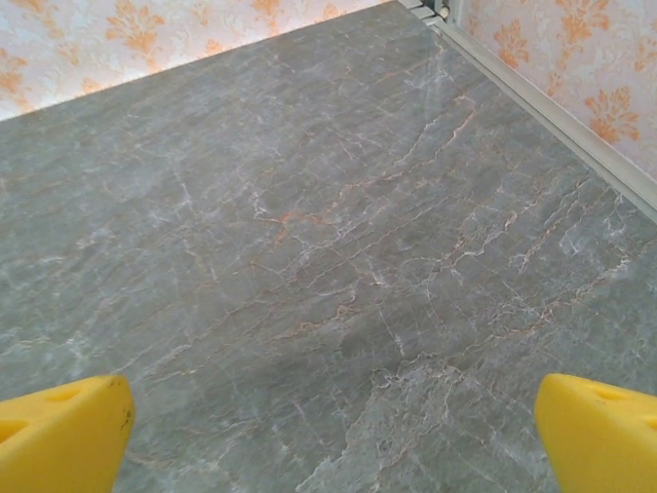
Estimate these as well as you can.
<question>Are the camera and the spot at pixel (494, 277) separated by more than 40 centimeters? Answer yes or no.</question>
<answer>No.</answer>
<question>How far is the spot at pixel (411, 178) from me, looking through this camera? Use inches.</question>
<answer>Around 11.3 inches.</answer>
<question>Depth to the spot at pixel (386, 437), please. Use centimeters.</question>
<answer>Estimated at 19.0 centimeters.</answer>
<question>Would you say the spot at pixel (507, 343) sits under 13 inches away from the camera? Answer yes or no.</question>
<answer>Yes.</answer>
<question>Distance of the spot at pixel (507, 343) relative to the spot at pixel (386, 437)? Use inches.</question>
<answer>Straight line: 3.1 inches.</answer>
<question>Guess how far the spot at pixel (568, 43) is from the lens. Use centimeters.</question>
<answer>Somewhere near 35.4 centimeters.</answer>
